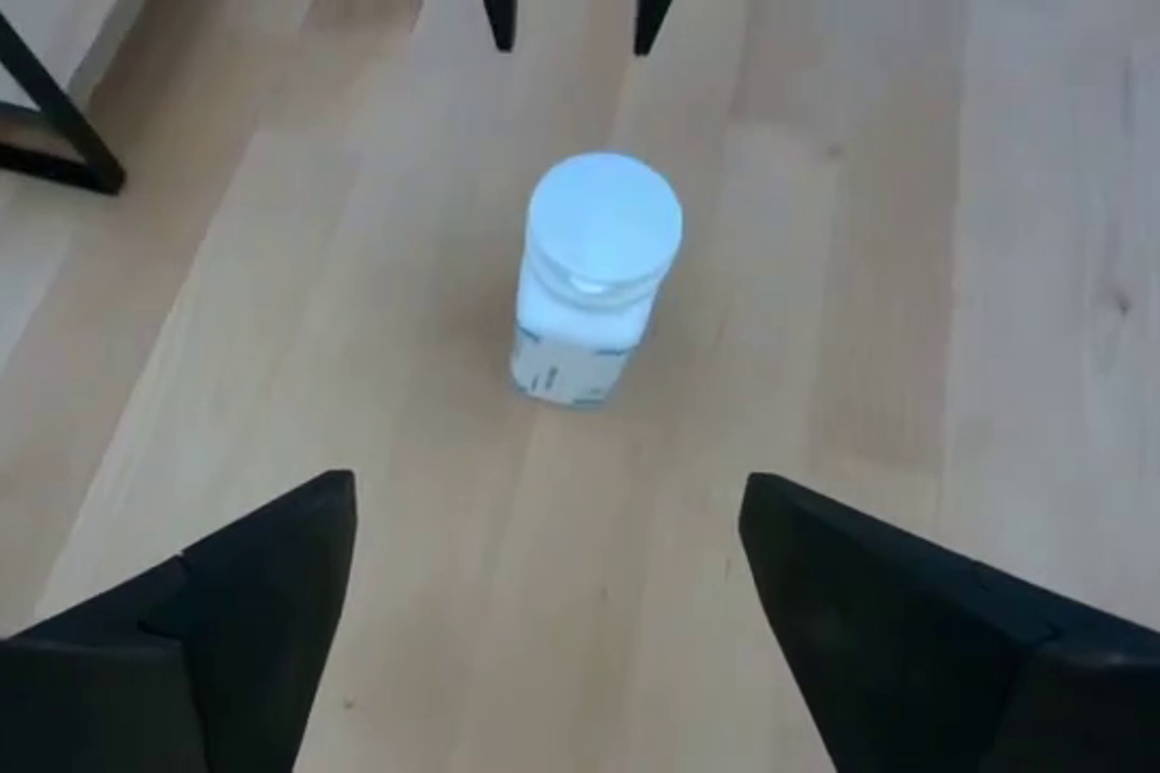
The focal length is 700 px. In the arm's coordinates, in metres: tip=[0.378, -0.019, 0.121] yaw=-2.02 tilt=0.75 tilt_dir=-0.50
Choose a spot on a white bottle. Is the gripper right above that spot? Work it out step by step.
White bottle: at (604, 215)
Spot straight below the gripper: (502, 600)
Gap right in the image ~ 0.022 m
Gap up in the image ~ 0.084 m
Image right, in the arm's axes = (cos(yaw), sin(yaw)) = (cos(-2.02), sin(-2.02)) = (-0.434, -0.901)
Image up, in the arm's axes = (-sin(yaw), cos(yaw)) = (0.901, -0.434)
Move = gap right * image right + gap up * image up = 0.022 * (-0.434, -0.901) + 0.084 * (0.901, -0.434) = (0.066, -0.056) m
New position = tip + move = (0.378, -0.019) + (0.066, -0.056) = (0.444, -0.075) m
Length of the move = sqrt(0.066**2 + (-0.056)**2) = 0.087 m
Lined up (within 0.02 m)? 0.087 >= 0.02, so no
